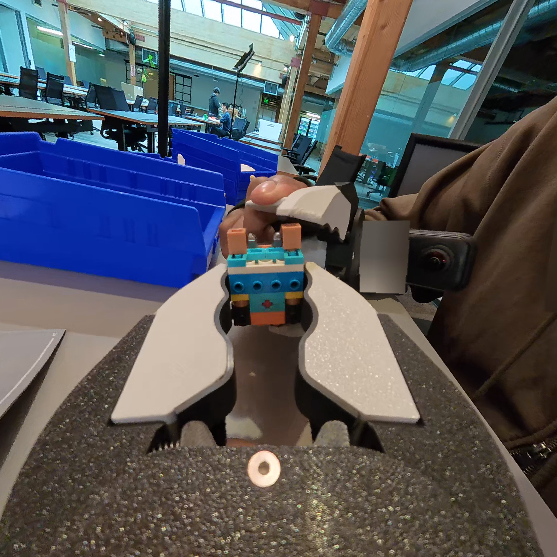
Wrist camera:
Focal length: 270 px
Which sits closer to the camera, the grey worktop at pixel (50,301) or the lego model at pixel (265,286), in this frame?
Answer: lego model
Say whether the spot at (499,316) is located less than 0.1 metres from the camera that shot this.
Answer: Nope
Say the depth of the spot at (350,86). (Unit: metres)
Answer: 1.511
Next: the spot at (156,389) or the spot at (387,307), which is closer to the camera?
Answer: spot at (156,389)
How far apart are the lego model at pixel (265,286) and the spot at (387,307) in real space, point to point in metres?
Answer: 0.324
